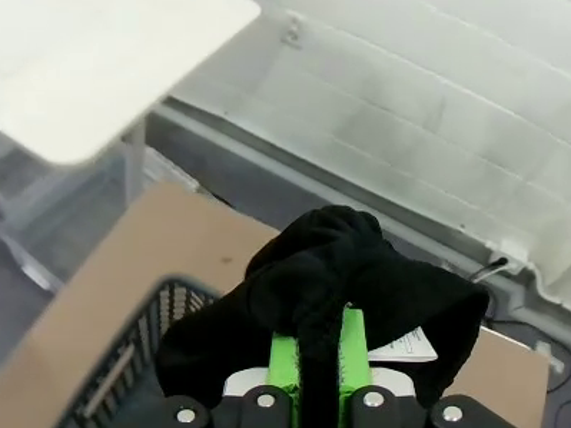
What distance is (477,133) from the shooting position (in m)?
1.529

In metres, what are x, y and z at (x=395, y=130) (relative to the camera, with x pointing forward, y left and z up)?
(1.661, -0.362, 0.270)

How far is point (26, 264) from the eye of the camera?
1397mm

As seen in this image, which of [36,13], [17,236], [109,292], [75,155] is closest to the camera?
[109,292]

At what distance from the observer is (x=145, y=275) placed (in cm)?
59.2

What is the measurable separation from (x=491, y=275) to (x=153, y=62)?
4.866 ft

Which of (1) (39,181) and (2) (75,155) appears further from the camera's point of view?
(1) (39,181)

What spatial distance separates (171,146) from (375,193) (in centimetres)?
77.7

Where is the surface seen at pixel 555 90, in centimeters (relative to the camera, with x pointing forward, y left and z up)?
(131.6, -77.5, 34.1)

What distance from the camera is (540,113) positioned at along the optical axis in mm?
1387

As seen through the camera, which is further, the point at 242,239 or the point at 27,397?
the point at 242,239

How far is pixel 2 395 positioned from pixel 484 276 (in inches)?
66.11

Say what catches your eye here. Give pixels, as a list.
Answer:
- black cloth [335, 278]

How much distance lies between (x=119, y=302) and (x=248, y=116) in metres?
1.413

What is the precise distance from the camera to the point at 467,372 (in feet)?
1.971

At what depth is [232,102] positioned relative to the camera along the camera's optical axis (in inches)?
73.94

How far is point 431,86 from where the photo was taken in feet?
4.895

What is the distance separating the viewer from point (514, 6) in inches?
47.82
